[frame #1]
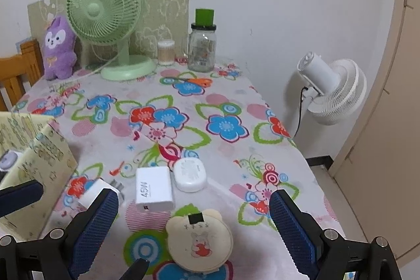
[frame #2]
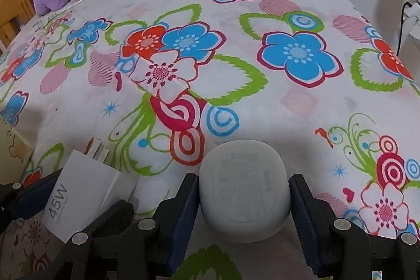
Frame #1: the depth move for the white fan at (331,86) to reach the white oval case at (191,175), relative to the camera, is closer
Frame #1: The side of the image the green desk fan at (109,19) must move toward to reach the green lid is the right.
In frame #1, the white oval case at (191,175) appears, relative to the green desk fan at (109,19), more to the right.
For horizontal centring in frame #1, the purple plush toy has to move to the right.
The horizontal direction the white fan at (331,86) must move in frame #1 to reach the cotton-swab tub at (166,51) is left.
